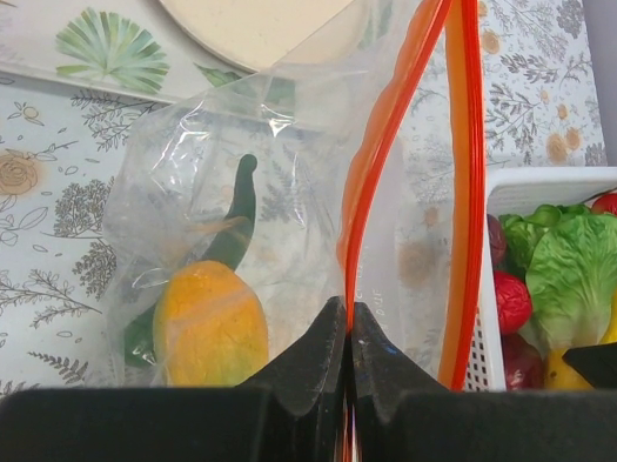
Question: compared to the green lettuce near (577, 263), is the orange-yellow fruit near (209, 322) closer to or farther from the camera?
Answer: closer

Question: To bring the green lettuce to the orange-yellow fruit near (209, 322), is the motion to the right or to the left in the image?
Answer: left

